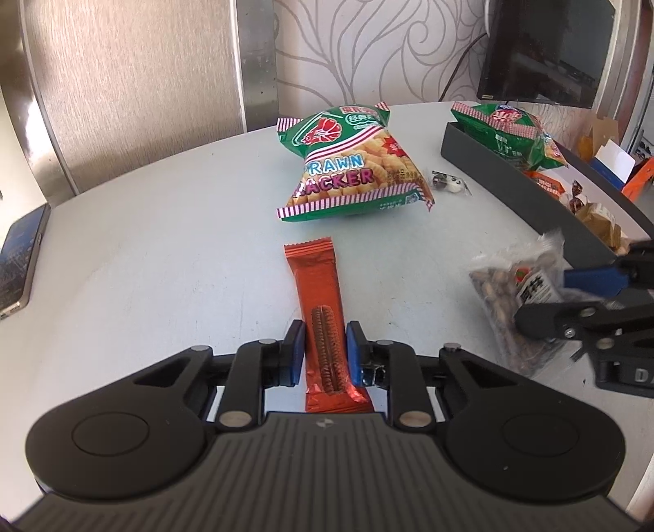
> For this image, is the spot at (x=283, y=318) less than 12 cm away from the camera?
No.
> Which of these is closer to the viewer: the spot at (x=104, y=121) or the spot at (x=371, y=319)? Tell me briefly.
Should be the spot at (x=371, y=319).
> Find which of the spot at (x=321, y=210) and the spot at (x=142, y=359) lies farther from the camera. Answer in a sentence.
The spot at (x=321, y=210) is the farther one.
> What depth would a depth sensor at the camera report for the spot at (x=145, y=342)? Answer in a sentence.
It's about 16.6 cm away.
> Judging from the image, how far is the spot at (x=142, y=359) from the spot at (x=145, y=342)? Tell me briefly.
Close to 1.2 cm.
